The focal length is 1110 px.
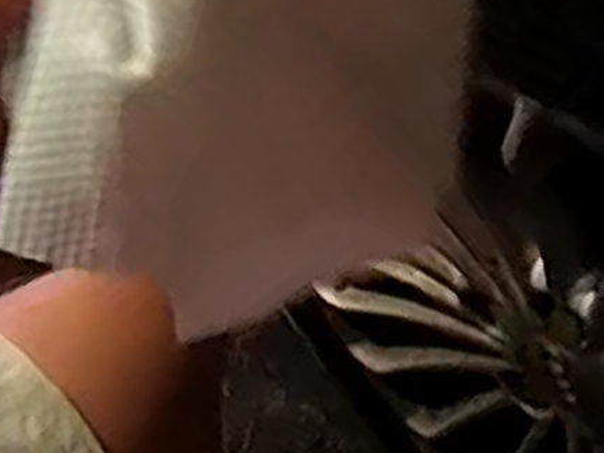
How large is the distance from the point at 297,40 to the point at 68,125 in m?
0.070

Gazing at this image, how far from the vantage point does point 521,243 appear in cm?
59.4

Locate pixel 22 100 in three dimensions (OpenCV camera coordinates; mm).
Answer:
(-72, -32, 282)

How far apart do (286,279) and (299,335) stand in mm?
638

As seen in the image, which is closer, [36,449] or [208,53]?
[208,53]

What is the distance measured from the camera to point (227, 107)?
31.2cm

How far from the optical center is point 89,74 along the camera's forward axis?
0.890ft

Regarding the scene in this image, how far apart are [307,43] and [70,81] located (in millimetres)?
72

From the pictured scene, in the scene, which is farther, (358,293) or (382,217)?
(358,293)

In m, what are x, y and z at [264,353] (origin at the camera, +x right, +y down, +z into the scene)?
(-0.033, 0.111, 0.982)

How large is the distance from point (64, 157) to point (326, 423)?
0.695 m

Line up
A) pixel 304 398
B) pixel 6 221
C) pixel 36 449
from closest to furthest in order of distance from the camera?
pixel 6 221 < pixel 36 449 < pixel 304 398

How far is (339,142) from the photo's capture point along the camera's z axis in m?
0.329

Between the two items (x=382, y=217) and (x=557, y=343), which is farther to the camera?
(x=557, y=343)

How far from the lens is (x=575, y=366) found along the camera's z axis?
2.026ft

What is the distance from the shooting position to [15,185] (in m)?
0.295

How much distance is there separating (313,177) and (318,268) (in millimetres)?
37

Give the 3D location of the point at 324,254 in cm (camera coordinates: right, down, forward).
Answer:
(0.7, 0.9, 35.2)

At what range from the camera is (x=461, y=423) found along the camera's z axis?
78.6 cm

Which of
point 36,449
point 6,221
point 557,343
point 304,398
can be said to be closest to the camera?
point 6,221

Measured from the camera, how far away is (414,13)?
314 mm

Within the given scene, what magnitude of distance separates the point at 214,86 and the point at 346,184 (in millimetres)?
54

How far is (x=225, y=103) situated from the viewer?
31.1 centimetres
